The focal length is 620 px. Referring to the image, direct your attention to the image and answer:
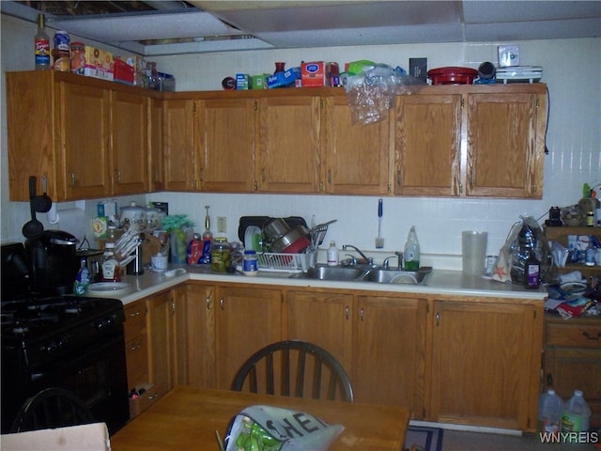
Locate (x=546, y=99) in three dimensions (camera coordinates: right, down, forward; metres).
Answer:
(1.43, -0.73, 3.60)

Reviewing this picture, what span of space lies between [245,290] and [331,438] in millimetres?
2158

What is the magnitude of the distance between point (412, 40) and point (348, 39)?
402 millimetres

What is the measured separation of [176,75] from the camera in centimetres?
446

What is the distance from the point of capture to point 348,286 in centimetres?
363

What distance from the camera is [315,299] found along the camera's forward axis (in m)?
3.72

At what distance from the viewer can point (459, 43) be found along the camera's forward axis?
12.9ft

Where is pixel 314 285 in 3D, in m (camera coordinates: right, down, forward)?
(0.08, 0.36, 3.69)

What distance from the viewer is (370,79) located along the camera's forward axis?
3758 millimetres

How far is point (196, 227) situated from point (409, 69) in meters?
1.86

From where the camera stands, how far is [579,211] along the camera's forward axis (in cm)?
373

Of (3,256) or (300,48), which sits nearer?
(3,256)

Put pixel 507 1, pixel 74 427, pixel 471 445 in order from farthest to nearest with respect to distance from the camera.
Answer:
pixel 471 445
pixel 507 1
pixel 74 427

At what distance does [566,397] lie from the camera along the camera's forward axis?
351cm

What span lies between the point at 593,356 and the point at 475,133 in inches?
55.9

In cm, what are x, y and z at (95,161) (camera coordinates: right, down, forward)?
(-116, -36, 349)

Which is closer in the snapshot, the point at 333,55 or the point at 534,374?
the point at 534,374

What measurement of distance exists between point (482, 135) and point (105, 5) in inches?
87.5

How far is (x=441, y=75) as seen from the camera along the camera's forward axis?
12.2ft

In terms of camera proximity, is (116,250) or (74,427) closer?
(74,427)

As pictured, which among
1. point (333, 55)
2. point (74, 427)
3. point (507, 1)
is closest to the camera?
point (74, 427)

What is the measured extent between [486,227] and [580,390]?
3.66ft

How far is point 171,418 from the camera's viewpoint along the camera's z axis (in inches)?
76.0
